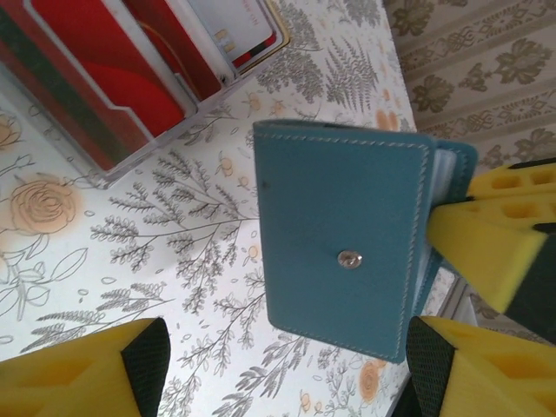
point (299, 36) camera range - 353 mm
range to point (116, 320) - 180 mm
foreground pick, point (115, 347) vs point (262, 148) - point (115, 347)
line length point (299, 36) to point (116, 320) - 314 mm
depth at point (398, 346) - 137 mm
